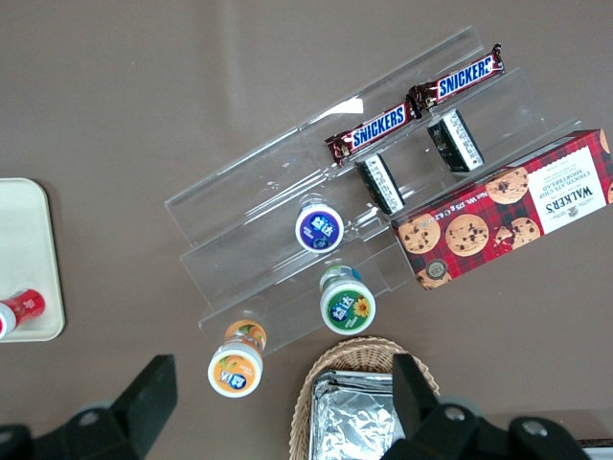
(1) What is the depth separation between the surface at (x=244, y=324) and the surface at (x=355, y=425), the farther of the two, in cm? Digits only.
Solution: 10.4
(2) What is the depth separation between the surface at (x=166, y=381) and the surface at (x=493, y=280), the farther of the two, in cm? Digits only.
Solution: 45.9
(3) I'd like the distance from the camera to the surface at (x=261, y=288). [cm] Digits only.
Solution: 54.1
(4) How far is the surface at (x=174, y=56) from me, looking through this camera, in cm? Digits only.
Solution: 53.0
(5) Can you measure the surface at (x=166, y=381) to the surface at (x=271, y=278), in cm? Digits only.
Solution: 41.0
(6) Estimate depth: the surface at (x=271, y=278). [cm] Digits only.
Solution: 54.2
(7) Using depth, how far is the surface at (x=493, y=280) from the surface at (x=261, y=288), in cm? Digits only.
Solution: 35.8
